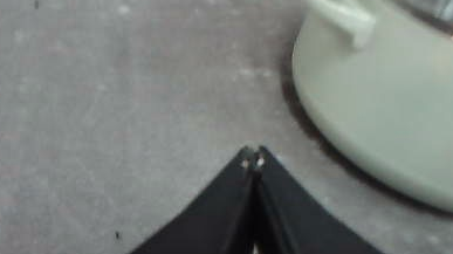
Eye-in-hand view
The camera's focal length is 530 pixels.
The side offset from the fingertips to the pot located at [420, 104] works out to 10.5 cm to the right.
